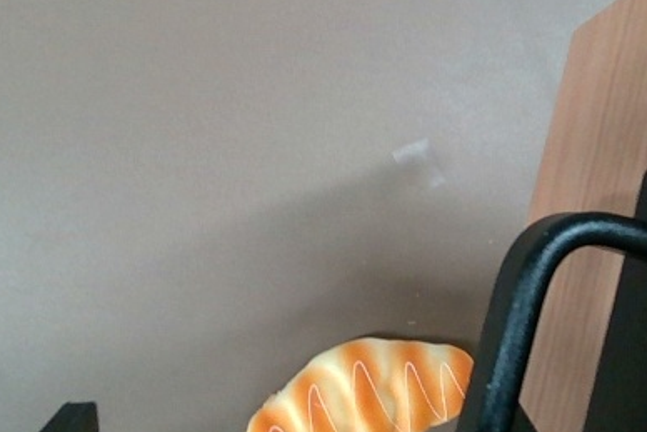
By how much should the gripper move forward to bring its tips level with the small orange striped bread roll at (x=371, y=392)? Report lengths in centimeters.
Estimated 17.2 cm.
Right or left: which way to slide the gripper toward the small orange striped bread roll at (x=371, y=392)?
Right, no doubt.
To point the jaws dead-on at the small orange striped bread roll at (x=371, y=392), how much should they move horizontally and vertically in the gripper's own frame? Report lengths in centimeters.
The gripper should go 3.3 cm right and 9.6 cm down.
